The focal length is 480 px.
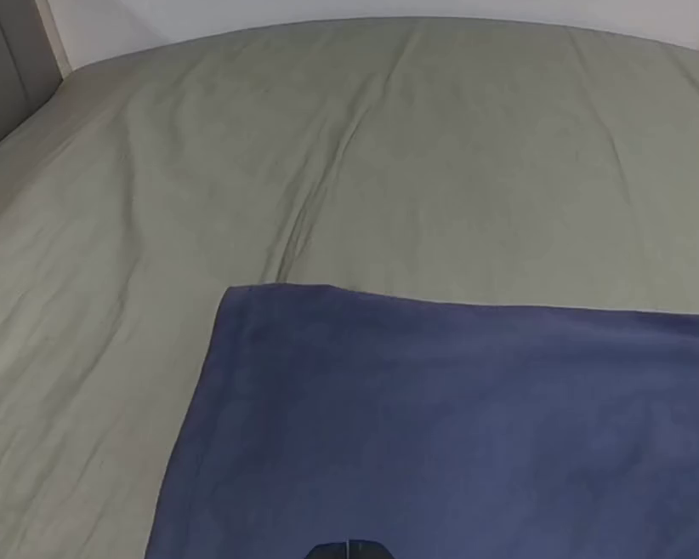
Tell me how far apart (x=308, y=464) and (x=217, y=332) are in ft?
0.373

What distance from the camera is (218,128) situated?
1.712 feet

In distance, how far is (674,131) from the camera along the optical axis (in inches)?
19.40

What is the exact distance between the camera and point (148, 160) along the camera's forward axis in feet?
1.599

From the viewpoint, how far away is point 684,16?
2.562ft

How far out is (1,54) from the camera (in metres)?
0.652

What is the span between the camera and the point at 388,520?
8.16 inches

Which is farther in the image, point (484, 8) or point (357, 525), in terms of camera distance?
point (484, 8)

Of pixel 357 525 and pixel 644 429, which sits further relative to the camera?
pixel 644 429

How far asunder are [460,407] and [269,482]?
0.362ft

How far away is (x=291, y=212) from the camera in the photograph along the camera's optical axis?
0.389m

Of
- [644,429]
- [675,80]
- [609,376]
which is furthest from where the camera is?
[675,80]

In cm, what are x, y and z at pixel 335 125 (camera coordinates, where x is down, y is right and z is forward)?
(-16.4, -1.4, 49.9)

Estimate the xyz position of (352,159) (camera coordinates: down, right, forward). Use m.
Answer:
(-0.112, 0.003, 0.445)

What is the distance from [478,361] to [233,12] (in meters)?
0.873

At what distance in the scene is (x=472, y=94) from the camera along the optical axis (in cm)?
54.8

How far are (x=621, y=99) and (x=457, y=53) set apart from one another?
0.244 metres

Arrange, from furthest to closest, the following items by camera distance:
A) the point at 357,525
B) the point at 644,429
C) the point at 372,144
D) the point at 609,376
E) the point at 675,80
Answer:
the point at 675,80, the point at 372,144, the point at 609,376, the point at 644,429, the point at 357,525

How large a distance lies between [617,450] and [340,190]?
0.952 ft

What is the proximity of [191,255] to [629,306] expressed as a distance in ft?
1.053

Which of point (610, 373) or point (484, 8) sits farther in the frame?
point (484, 8)

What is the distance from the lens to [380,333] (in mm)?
293

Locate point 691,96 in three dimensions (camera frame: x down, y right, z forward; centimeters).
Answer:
(-29.5, 51.2, 58.8)
